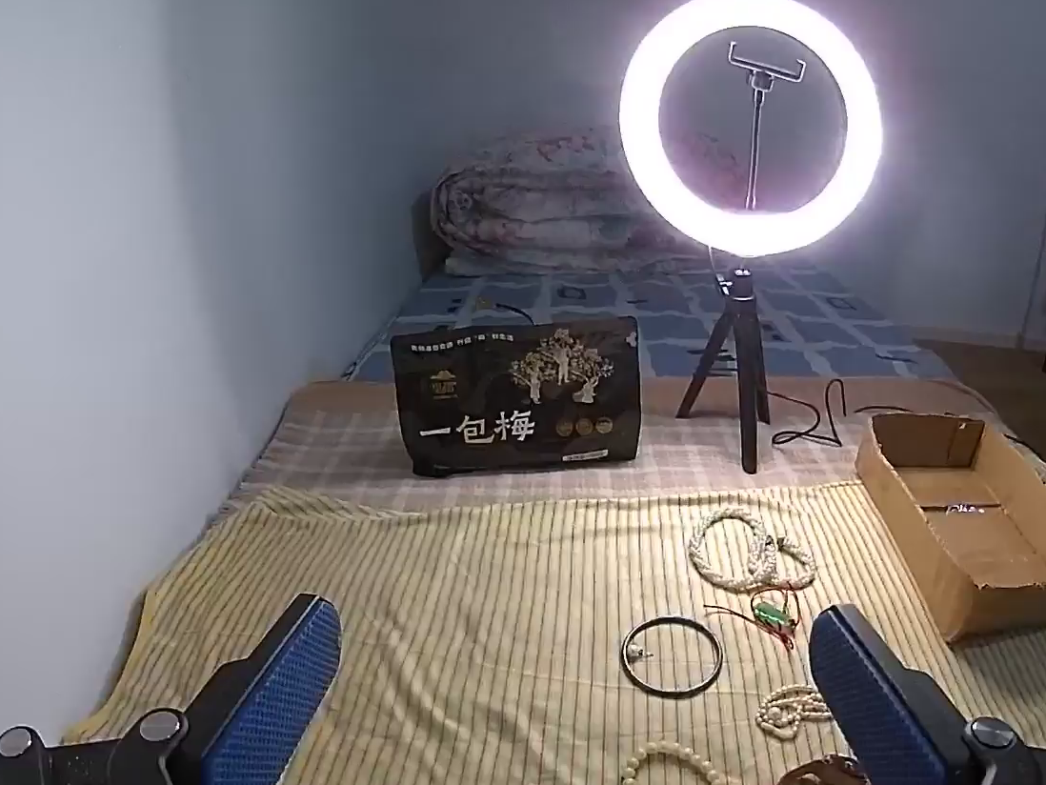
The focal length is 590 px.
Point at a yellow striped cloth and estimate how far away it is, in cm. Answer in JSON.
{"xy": [472, 696], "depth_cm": 35.2}
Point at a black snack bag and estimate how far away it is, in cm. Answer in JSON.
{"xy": [520, 401], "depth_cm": 56.2}
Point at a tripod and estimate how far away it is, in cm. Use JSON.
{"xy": [745, 331], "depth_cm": 57.0}
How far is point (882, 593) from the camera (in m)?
0.41
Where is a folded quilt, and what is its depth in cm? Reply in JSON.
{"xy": [539, 211], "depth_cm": 122.4}
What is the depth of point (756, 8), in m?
0.37
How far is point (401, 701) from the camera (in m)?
0.35
